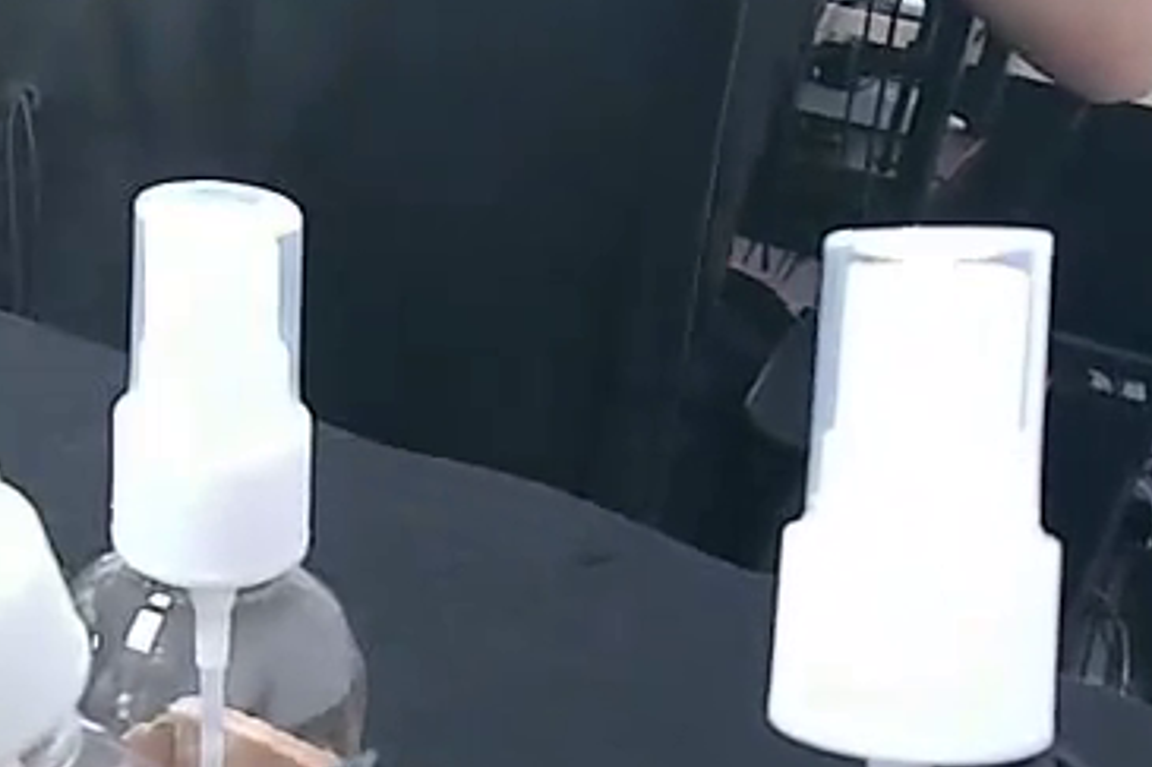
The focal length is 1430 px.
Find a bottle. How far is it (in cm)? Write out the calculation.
Location: (203, 604)
Edge pixels: (172, 183), (227, 705)
Span in the image = √((227 − 172)² + (705 − 183)²) = 525 px
True span ≈ 6.1 cm
Depth = focal length × true span ÷ span in the image = 1430 × 6.1 ÷ 525 = 16.6 cm
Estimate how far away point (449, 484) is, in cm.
36.2
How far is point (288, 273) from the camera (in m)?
0.157
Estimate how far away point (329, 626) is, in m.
0.179
